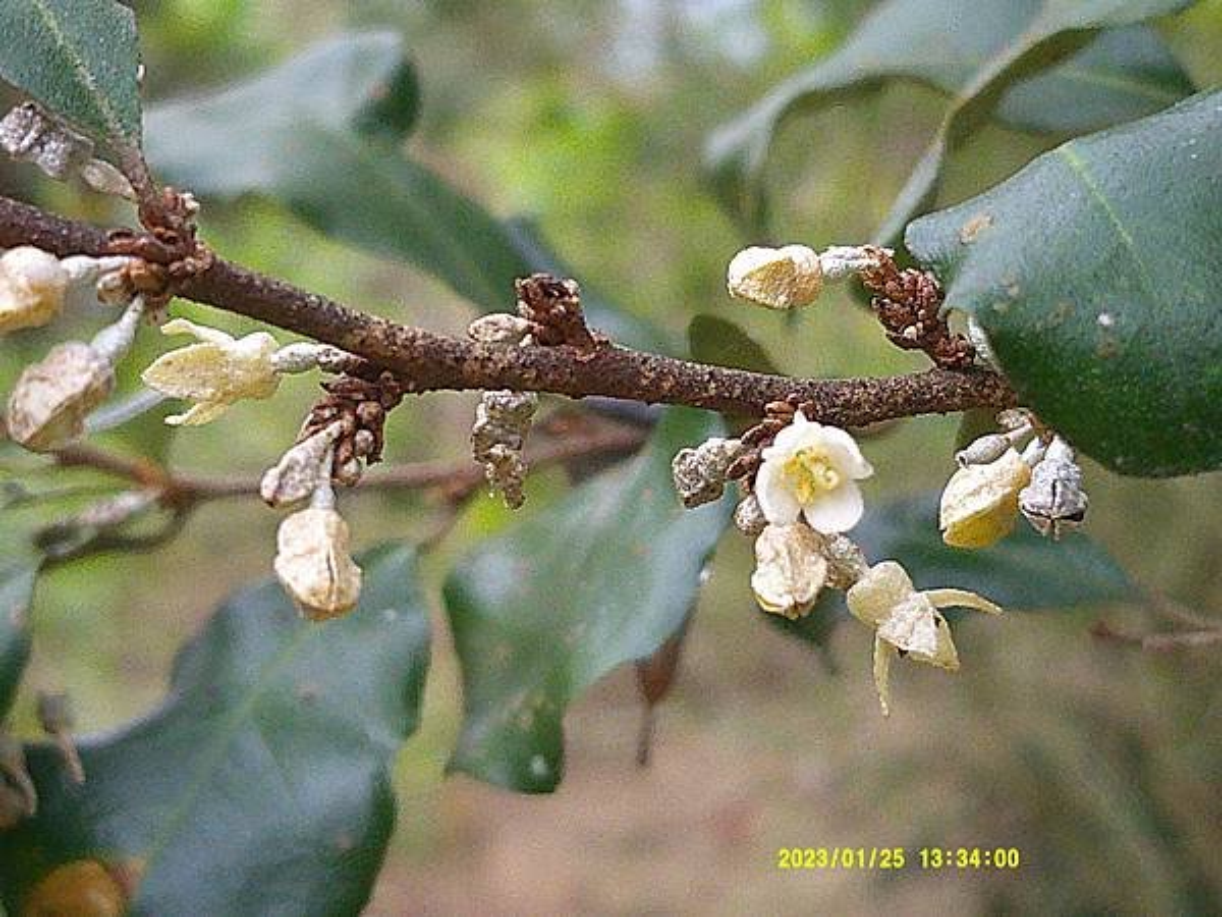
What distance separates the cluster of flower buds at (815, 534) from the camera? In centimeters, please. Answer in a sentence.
From the lens, the cluster of flower buds at (815, 534) is about 19.4 cm away.
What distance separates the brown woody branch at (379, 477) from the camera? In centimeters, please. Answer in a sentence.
From the lens, the brown woody branch at (379, 477) is about 30.9 cm away.
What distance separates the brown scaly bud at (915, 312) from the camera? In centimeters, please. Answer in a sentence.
From the lens, the brown scaly bud at (915, 312) is about 19.7 cm away.
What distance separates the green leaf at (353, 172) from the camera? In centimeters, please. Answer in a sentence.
From the lens, the green leaf at (353, 172) is about 30.6 cm away.
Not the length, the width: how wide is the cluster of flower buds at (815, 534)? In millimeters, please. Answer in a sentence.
The width across the cluster of flower buds at (815, 534) works out to 14 mm.
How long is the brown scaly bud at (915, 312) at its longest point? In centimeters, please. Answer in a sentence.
The estimate for the length of the brown scaly bud at (915, 312) is 1.3 cm.
